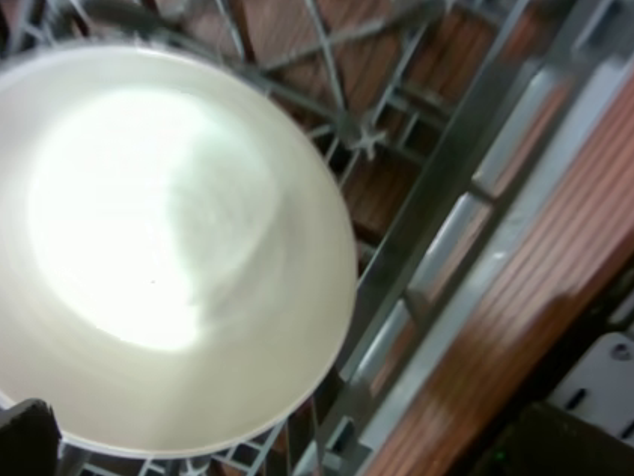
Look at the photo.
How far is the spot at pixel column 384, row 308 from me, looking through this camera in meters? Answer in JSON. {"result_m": 0.224}
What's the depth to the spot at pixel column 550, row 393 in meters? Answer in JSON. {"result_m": 0.296}
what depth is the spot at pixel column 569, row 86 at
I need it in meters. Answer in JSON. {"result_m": 0.165}
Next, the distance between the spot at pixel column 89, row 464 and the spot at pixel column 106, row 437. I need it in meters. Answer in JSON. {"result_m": 0.183}
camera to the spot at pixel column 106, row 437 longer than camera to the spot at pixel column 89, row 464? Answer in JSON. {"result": false}
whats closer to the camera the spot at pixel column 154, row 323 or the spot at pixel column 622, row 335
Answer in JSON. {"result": "spot at pixel column 154, row 323"}
